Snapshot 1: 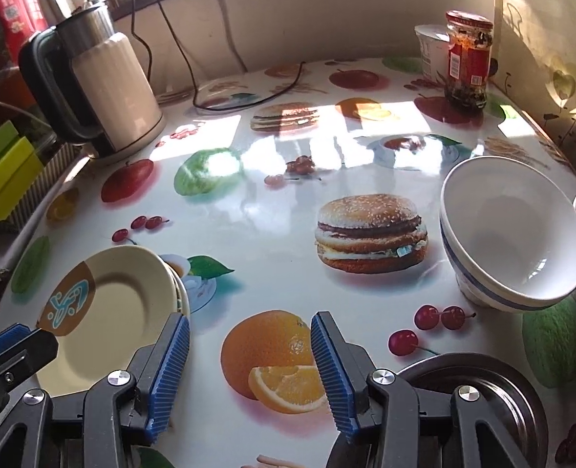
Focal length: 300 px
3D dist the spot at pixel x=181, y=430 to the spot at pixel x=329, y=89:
454 mm.
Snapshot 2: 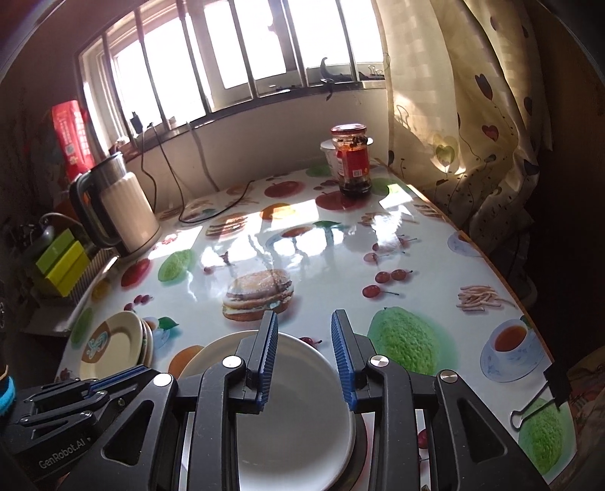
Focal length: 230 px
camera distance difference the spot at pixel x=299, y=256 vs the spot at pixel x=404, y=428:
282 mm.
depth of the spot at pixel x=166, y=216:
578 mm.
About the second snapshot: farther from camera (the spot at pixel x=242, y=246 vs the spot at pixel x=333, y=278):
The spot at pixel x=242, y=246.
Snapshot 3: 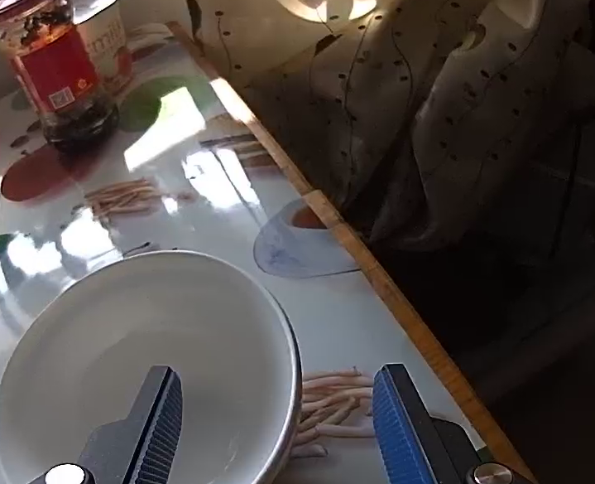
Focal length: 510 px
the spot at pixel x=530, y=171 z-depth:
517 mm.
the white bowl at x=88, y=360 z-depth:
176 mm.
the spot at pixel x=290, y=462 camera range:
184 mm.
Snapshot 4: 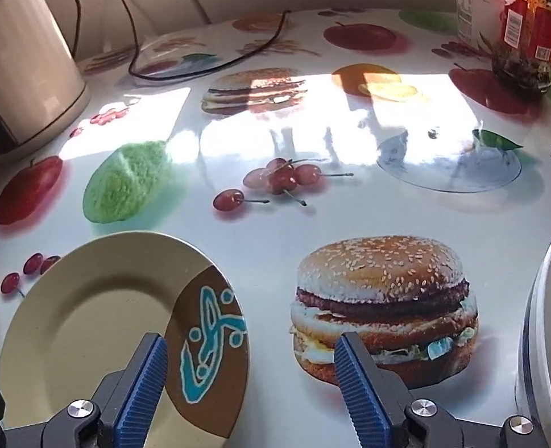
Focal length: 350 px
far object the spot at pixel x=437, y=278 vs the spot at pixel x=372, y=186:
The spot at pixel x=372, y=186.
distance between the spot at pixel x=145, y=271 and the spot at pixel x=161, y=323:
30 mm.
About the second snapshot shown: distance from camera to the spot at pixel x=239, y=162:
610 mm.
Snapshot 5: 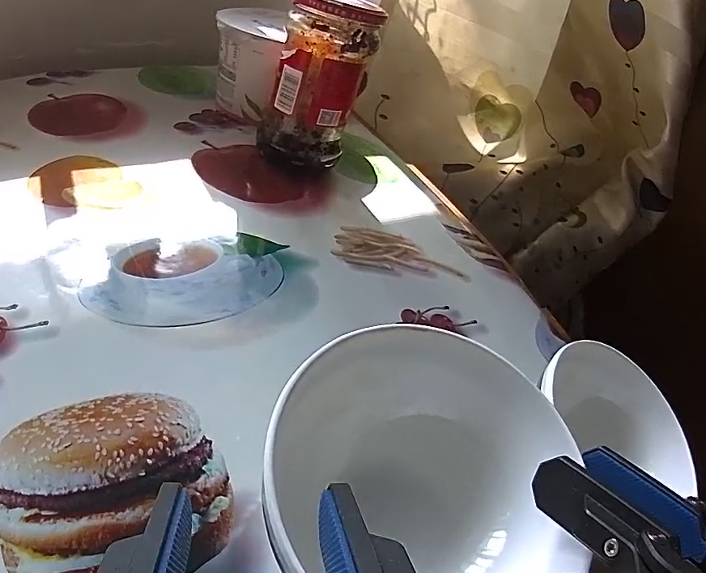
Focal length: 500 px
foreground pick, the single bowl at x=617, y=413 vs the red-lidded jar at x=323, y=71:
The single bowl.
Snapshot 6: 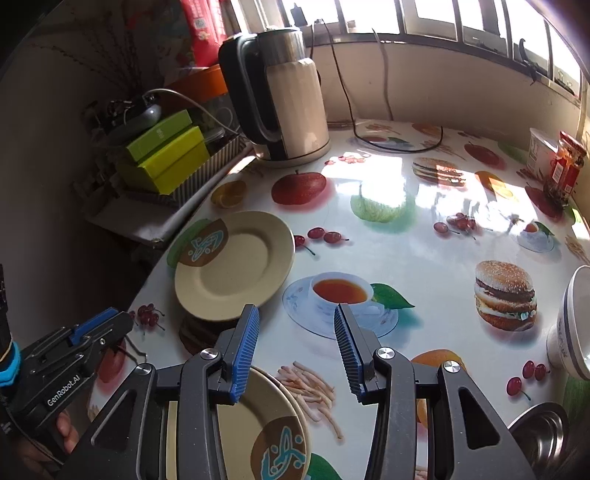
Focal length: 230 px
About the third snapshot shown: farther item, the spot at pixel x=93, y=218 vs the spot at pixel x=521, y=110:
The spot at pixel x=521, y=110.
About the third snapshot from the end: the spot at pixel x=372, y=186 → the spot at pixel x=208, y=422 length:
157 mm.
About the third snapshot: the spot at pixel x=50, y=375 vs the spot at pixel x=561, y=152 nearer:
The spot at pixel x=50, y=375.
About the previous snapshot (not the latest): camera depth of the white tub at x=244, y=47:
354 mm.
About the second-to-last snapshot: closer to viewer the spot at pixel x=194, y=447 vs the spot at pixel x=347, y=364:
The spot at pixel x=347, y=364.
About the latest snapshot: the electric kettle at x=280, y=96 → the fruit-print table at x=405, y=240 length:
261 mm.
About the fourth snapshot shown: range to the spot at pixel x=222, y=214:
207 mm.
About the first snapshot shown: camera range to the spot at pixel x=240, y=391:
174 mm.
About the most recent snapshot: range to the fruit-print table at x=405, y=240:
226 mm.
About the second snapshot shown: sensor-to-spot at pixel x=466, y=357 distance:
165 mm.
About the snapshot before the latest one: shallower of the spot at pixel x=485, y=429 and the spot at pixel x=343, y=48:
The spot at pixel x=485, y=429.
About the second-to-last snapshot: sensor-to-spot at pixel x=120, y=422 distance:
177 mm.
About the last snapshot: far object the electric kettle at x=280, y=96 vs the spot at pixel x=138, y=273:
The spot at pixel x=138, y=273.
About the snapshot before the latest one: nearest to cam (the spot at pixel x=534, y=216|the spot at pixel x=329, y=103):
The spot at pixel x=329, y=103.
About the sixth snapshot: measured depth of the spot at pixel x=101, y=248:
723 mm.
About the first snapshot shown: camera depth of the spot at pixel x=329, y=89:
416 mm.
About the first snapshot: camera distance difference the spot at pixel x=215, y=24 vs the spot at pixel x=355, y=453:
365 mm.
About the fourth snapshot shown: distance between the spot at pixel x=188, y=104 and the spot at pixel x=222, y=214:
139 mm.
